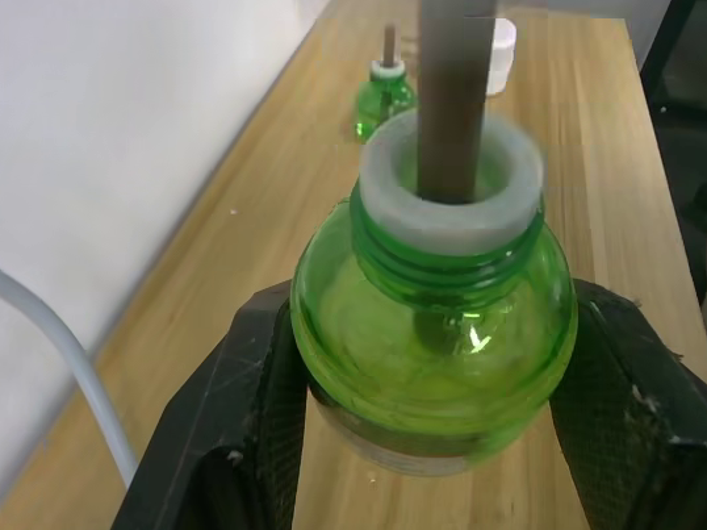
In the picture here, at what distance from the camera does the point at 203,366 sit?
0.07m

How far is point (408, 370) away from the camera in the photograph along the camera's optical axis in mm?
66

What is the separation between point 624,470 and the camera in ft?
0.21

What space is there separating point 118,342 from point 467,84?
0.830 feet

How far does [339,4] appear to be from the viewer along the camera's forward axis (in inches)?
21.21

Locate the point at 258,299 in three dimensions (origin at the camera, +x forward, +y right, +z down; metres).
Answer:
(0.082, -0.015, 0.005)

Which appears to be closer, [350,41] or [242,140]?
[242,140]

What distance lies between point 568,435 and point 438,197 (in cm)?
4.6

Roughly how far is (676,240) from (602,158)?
0.08 m

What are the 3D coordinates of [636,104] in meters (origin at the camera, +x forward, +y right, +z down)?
(0.391, 0.222, -0.126)

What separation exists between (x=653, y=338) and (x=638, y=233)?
26.1cm

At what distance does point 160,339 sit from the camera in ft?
0.86

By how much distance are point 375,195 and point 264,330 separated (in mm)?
25

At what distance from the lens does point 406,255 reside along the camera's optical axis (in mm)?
60

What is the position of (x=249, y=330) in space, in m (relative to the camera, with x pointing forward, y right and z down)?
(0.073, -0.014, 0.009)

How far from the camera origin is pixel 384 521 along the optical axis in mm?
203

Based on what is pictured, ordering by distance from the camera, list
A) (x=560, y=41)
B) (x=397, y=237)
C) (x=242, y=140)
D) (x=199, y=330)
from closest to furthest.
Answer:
(x=397, y=237) → (x=199, y=330) → (x=242, y=140) → (x=560, y=41)

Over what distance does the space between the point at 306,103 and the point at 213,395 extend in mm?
371

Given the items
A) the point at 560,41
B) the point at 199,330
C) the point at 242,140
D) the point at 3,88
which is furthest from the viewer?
the point at 560,41

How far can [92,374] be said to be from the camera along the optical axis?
20.3cm

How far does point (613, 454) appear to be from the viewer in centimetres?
6.6

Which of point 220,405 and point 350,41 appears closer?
point 220,405
